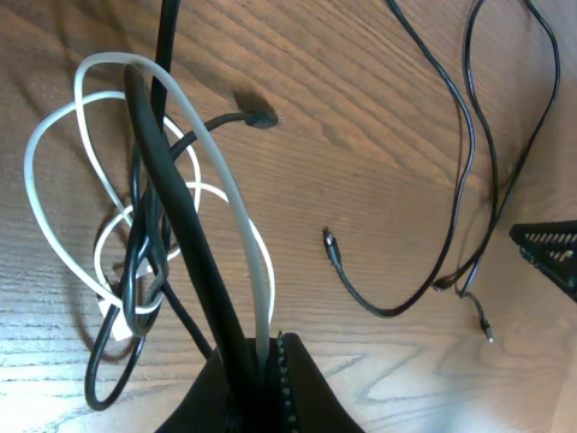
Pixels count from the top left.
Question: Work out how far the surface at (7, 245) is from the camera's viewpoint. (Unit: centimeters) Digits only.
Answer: 17.6

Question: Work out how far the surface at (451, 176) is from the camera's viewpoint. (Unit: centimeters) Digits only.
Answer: 41.2

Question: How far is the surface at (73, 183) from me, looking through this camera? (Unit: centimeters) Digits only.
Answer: 18.9

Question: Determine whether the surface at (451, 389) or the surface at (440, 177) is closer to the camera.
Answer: surface at (440, 177)

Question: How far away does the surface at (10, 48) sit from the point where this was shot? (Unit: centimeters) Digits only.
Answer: 16.2

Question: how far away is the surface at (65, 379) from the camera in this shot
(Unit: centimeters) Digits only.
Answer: 20.6

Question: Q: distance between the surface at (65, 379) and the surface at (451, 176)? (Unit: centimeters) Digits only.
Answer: 37.9

